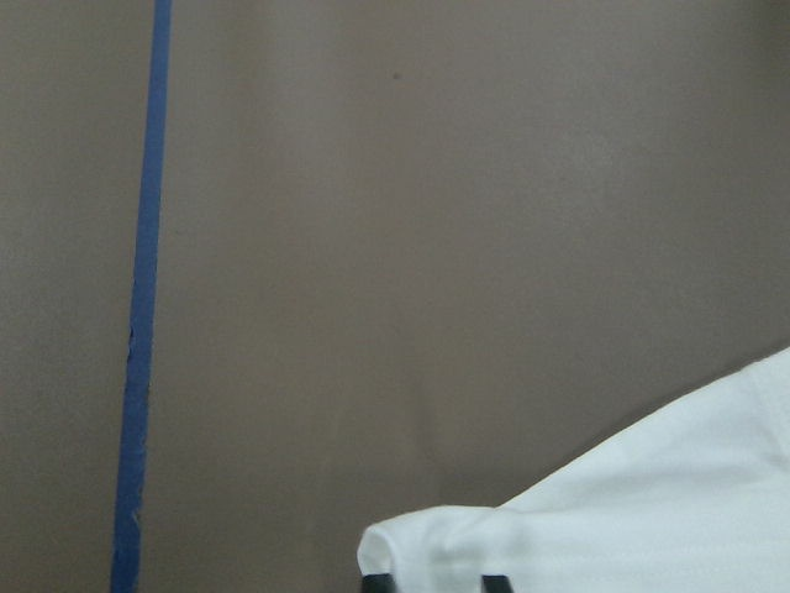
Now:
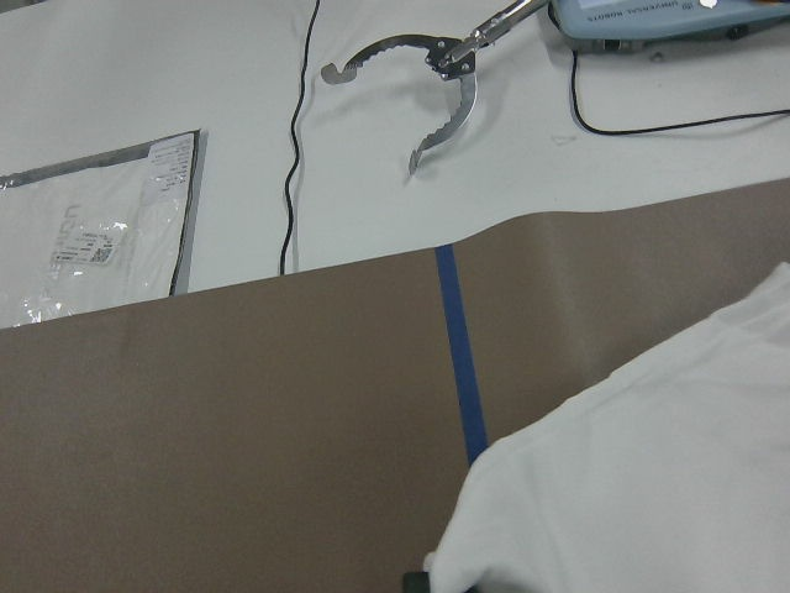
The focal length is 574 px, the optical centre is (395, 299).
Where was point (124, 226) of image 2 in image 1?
out of view
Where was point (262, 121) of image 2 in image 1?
out of view
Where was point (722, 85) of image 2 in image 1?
out of view
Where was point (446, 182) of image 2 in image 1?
out of view
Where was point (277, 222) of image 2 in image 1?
out of view
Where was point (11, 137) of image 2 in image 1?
out of view
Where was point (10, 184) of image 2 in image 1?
out of view
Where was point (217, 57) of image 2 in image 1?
out of view
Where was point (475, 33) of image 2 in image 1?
out of view
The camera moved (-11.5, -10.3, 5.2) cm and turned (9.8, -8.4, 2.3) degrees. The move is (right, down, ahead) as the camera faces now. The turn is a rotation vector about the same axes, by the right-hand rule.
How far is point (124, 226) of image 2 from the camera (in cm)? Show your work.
Match in image 1: out of view, so can't triangulate
Depth ≈ 54.6 cm
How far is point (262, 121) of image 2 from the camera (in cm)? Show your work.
Match in image 1: out of view, so can't triangulate
Depth ≈ 59.8 cm
